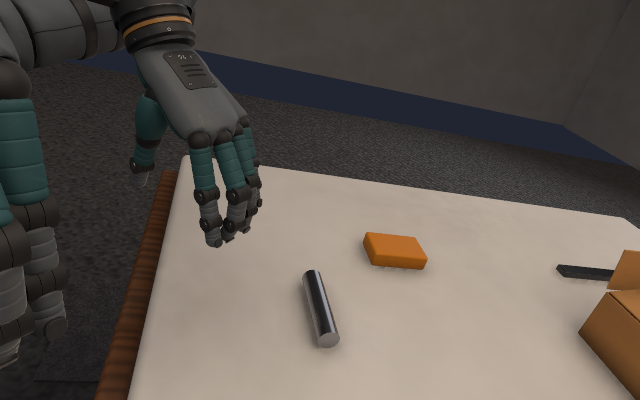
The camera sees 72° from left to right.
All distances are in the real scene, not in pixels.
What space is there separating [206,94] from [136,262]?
348mm

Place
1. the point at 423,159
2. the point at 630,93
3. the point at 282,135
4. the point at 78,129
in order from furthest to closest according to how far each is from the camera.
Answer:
the point at 630,93 → the point at 423,159 → the point at 282,135 → the point at 78,129

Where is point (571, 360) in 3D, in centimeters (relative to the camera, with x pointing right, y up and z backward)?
(33.9, -21.6, -59.6)

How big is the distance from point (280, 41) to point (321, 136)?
85.58 inches

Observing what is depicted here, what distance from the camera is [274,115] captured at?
12.431 feet

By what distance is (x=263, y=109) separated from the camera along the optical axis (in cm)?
385.6

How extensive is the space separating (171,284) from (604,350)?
0.585m

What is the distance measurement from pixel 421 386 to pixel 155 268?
1.250ft

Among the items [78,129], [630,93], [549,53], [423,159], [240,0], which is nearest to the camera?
[78,129]

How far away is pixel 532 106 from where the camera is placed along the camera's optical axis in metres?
6.263

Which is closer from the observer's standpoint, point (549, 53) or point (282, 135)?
point (282, 135)

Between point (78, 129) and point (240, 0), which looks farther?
point (240, 0)

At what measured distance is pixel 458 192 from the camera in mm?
3283

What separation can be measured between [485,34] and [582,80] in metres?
1.723

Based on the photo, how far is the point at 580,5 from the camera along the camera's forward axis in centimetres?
563.5

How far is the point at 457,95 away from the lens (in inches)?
235.54

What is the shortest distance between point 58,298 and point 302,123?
3.683 m

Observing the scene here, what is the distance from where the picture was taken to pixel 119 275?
67.62 inches

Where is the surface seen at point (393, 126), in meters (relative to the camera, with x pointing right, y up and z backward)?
(0.724, 0.724, -4.359)

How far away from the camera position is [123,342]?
499mm

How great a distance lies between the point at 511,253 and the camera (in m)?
0.820

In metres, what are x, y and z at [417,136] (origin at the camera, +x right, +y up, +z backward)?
(0.939, 0.612, -4.262)

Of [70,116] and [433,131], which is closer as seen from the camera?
[70,116]
